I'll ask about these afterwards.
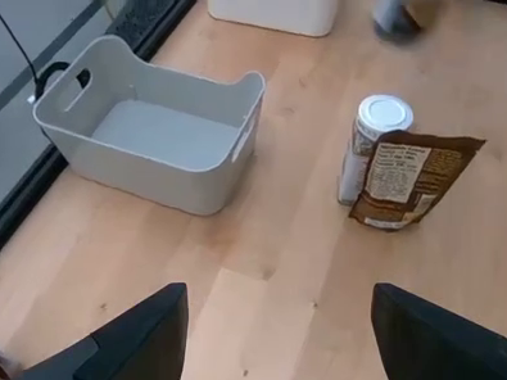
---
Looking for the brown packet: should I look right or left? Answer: right
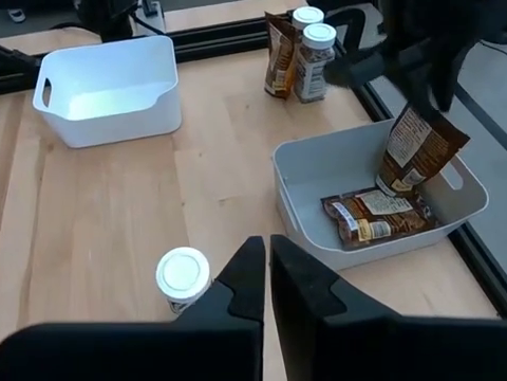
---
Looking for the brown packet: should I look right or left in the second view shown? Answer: right
